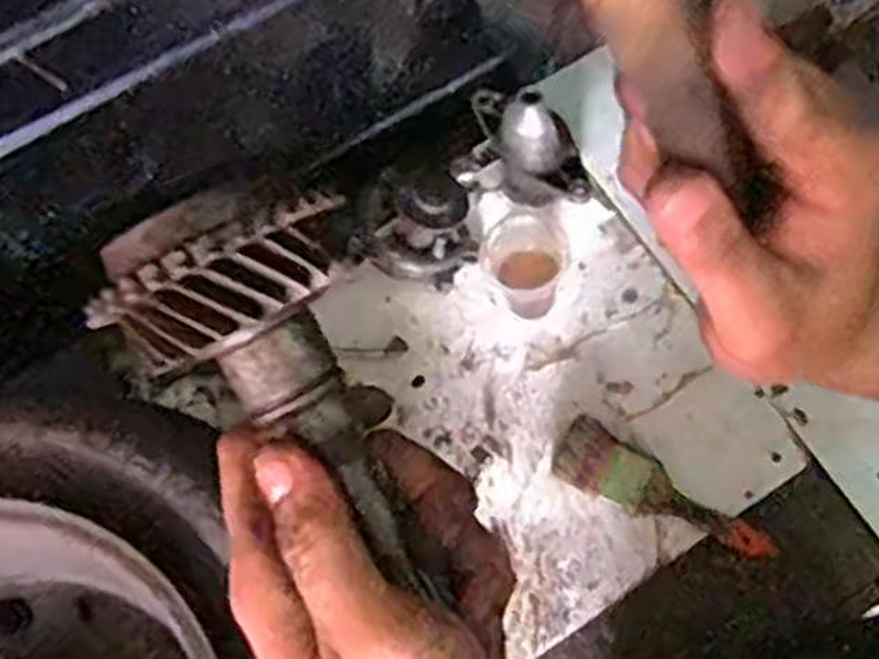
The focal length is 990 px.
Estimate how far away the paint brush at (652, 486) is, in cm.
77.9
